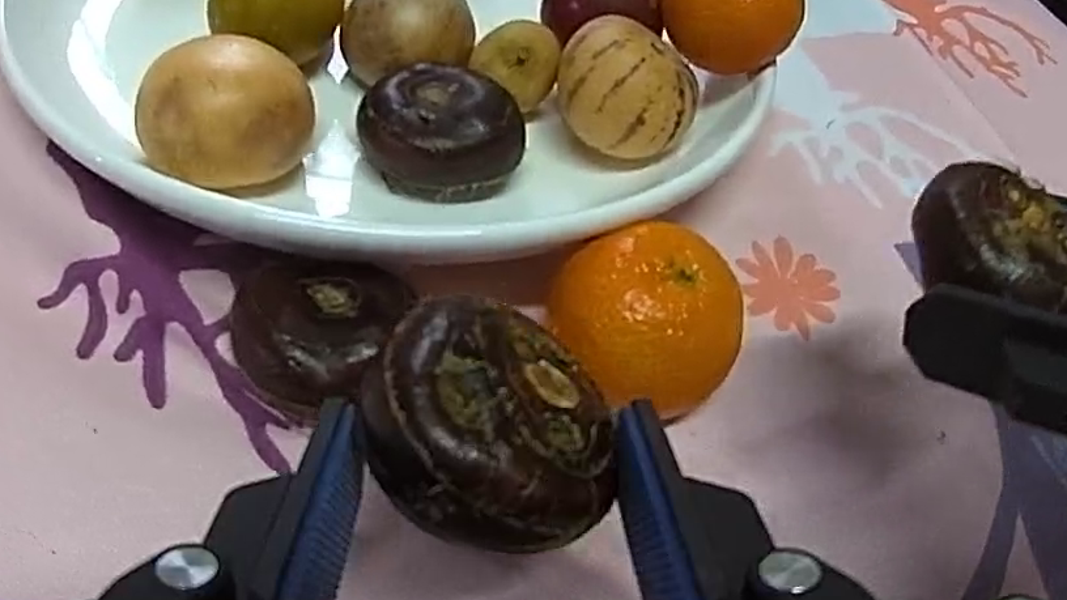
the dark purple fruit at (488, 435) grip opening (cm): 4
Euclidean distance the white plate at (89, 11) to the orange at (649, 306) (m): 0.20
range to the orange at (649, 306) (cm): 17
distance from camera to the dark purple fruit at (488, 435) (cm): 10
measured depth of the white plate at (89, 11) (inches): 9
